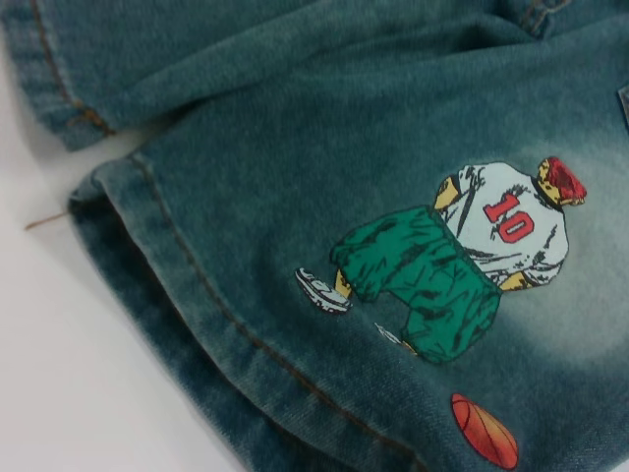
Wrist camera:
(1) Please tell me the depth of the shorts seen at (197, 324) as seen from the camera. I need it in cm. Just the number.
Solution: 19.7
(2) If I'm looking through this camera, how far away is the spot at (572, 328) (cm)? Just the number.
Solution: 25.1
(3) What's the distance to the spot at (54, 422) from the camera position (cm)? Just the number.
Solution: 17.5
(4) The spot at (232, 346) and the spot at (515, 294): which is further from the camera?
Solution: spot at (515, 294)
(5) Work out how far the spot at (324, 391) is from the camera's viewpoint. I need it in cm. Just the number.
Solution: 19.6
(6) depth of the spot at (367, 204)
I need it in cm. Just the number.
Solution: 24.0
